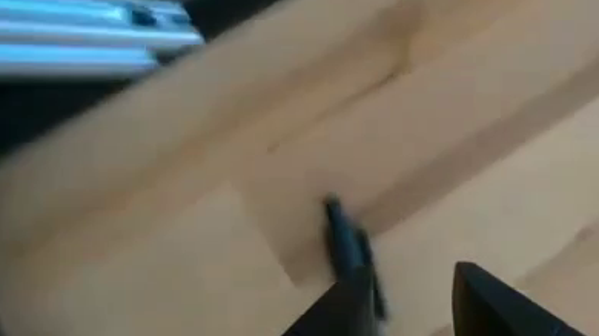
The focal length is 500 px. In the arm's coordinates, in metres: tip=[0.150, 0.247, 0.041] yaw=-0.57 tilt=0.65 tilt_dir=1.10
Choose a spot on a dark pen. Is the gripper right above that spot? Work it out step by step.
Dark pen: pixel (354, 253)
Spot straight below the gripper: (407, 302)
Error right in the image ≈ -0.016 m
Error up in the image ≈ 0.015 m
Image right, in the arm's axes = (cos(yaw), sin(yaw)) = (cos(-0.57), sin(-0.57)) = (0.842, -0.540)
Image up, in the arm's axes = (-sin(yaw), cos(yaw)) = (0.540, 0.842)
Move = error right * image right + error up * image up = -0.016 * (0.842, -0.540) + 0.015 * (0.540, 0.842) = (-0.005, 0.021) m
Target = tip + move = (0.150, 0.247) + (-0.005, 0.021) = (0.145, 0.268) m
Distance to move = sqrt((-0.005)^2 + 0.021^2) = 0.022 m
Lined up (within 0.02 m)? 0.022 >= 0.02, so no
